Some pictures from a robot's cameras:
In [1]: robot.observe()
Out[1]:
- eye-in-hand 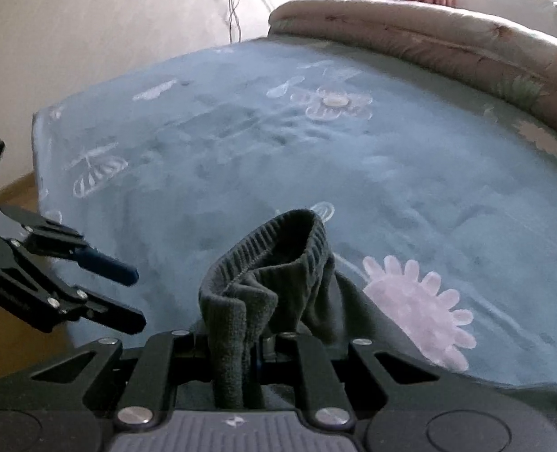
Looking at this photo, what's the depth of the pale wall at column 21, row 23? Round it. Roughly 35 inches
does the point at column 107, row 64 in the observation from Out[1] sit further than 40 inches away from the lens Yes
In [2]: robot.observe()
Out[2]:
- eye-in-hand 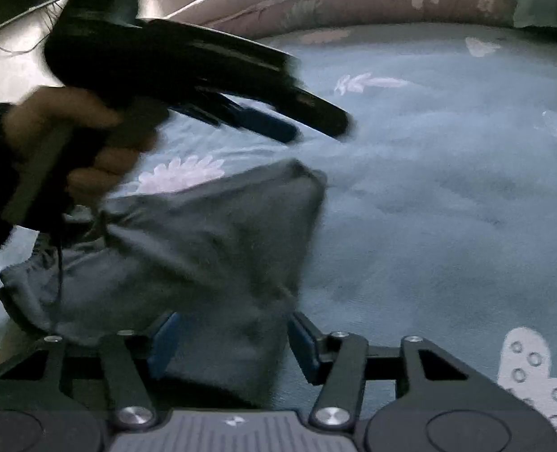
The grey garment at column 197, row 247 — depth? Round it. Roughly 10 inches
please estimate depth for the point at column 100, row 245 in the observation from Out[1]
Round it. Roughly 14 inches
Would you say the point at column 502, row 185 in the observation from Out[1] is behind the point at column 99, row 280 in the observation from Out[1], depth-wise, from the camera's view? Yes
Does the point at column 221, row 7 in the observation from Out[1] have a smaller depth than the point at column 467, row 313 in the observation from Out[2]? No
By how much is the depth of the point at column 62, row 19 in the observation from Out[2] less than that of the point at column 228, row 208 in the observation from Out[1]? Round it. 11 inches
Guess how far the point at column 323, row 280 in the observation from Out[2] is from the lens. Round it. Roughly 9 inches
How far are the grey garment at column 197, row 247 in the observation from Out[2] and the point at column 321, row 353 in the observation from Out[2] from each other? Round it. Roughly 7 inches
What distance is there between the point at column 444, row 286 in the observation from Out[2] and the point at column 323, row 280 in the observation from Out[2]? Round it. Roughly 3 inches
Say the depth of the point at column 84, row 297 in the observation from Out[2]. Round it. Roughly 9 inches
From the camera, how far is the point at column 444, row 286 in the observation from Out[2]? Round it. Roughly 7 inches
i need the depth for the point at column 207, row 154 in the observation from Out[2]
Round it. Roughly 16 inches
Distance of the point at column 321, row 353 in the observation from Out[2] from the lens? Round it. Roughly 4 inches
